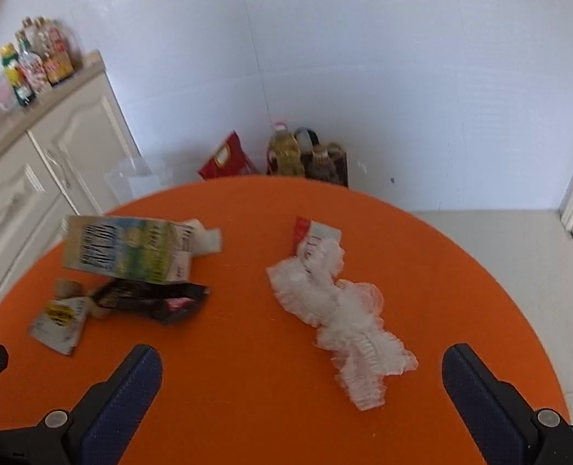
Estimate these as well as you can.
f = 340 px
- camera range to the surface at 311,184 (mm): 338
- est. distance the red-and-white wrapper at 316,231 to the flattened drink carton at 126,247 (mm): 151
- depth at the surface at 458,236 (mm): 1145
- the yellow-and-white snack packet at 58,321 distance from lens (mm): 252
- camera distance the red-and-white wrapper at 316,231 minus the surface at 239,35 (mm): -600
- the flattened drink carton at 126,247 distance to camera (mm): 237
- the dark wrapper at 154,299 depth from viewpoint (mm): 241
